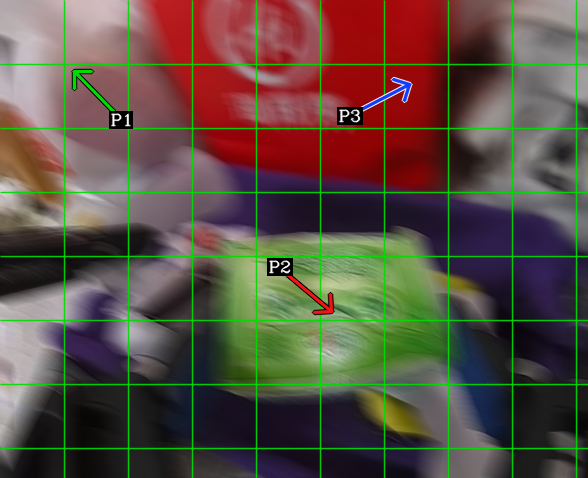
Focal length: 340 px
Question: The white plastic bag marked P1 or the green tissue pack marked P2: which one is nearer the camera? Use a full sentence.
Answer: Out of the white plastic bag marked P1 and the green tissue pack marked P2, closest to the camera is the green tissue pack.

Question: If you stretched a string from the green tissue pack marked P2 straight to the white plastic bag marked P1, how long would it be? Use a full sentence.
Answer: The Euclidean distance from the green tissue pack marked P2 to the white plastic bag marked P1 measures 0.303 m.

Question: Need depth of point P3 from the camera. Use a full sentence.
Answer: The distance from the camera to point P3 is 0.187 m.

